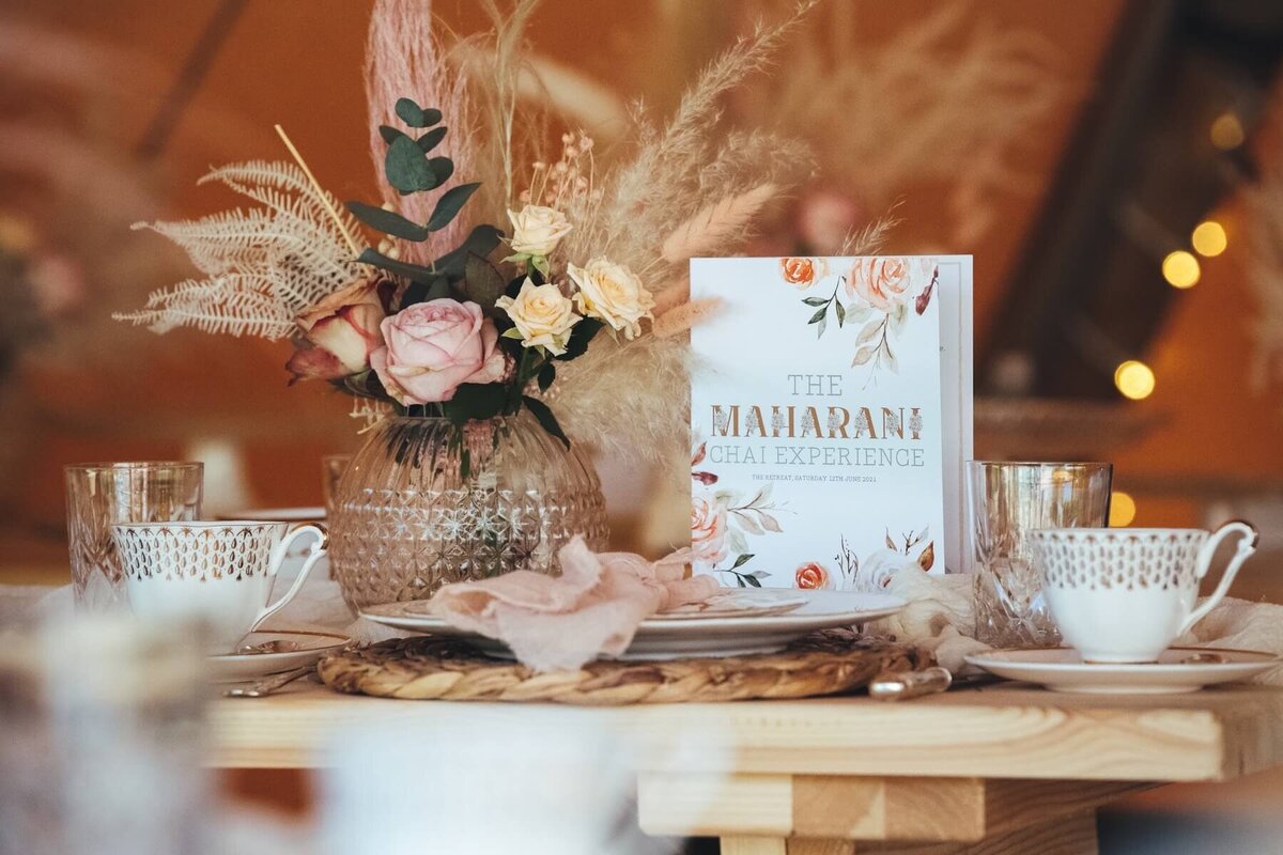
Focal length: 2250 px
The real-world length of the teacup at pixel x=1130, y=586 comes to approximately 4.3 inches.
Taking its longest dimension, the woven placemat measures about 12.0 inches.
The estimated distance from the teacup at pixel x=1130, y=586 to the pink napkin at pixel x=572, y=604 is 11.2 inches.
